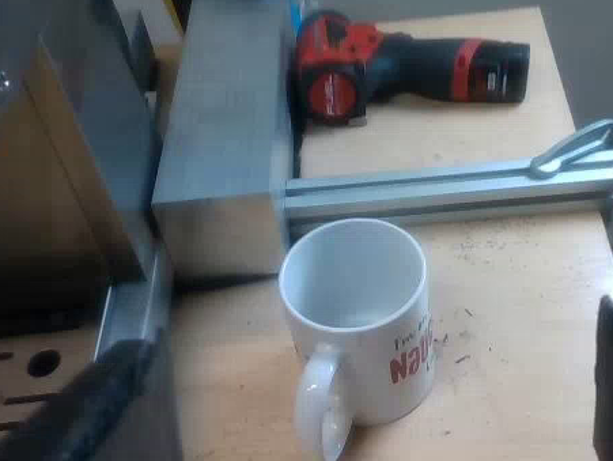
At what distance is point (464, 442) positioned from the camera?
1.530 feet

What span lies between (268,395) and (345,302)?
73 millimetres

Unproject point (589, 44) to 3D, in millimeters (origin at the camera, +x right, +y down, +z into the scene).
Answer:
(466, -308, 1342)

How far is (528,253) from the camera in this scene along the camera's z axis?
0.553 metres

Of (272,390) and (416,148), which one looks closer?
(272,390)

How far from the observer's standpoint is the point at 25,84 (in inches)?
16.70

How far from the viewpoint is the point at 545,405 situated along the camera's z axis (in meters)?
0.473

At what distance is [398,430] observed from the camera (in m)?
0.478

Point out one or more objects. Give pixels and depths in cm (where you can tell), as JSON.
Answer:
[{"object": "metal block", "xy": [229, 146], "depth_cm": 56.7}, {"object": "red-black drill", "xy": [397, 71], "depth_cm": 67.9}, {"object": "white mug", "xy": [356, 328]}, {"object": "aluminium rail", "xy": [450, 191], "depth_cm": 56.7}]

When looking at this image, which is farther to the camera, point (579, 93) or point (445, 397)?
point (579, 93)

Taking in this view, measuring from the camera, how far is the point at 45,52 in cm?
41.5

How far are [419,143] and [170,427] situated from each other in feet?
1.833

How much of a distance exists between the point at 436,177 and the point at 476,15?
0.257 metres

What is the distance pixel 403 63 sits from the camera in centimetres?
67.7

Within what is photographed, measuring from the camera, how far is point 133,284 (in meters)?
0.521

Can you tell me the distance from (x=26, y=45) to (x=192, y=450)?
9.52 inches

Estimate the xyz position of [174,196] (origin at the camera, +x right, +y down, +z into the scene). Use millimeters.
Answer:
(-84, -22, 537)

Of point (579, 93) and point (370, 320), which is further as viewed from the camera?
point (579, 93)
